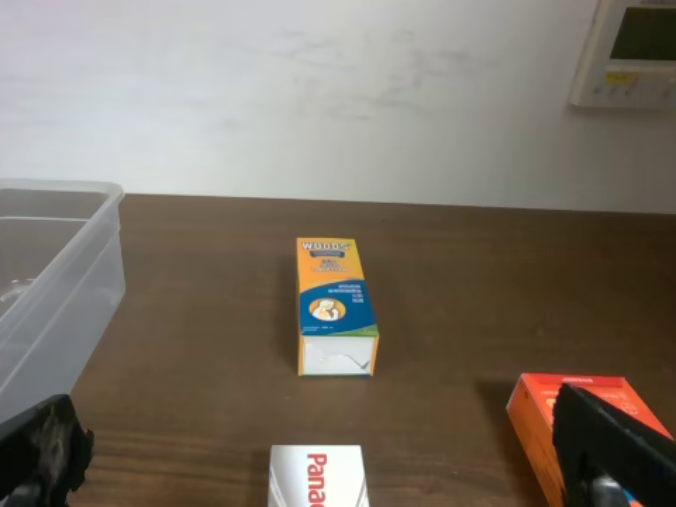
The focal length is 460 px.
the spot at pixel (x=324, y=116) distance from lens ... 575 millimeters
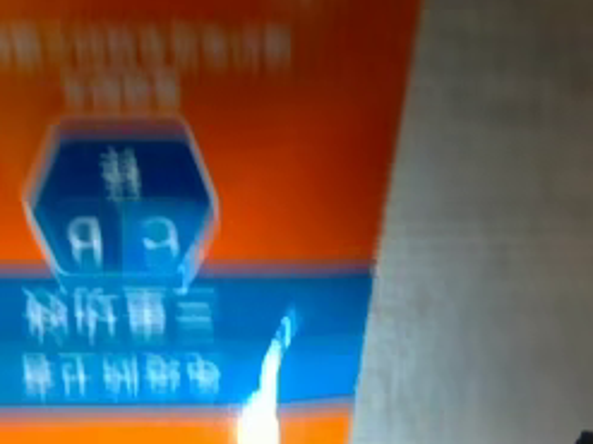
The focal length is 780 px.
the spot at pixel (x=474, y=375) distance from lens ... 166 millimeters
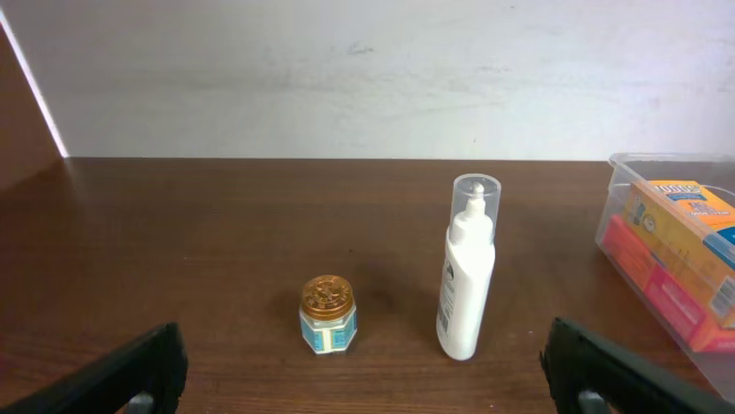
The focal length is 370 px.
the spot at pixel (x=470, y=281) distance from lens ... 239 millimeters
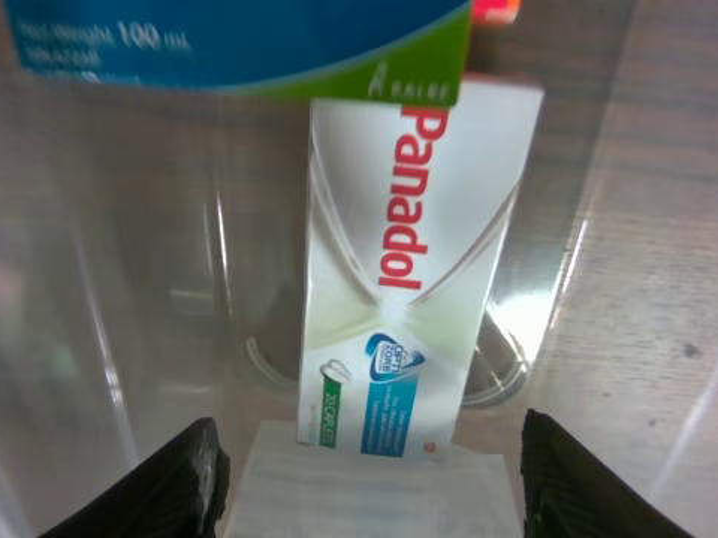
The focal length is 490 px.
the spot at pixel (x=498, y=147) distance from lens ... 112 millimeters
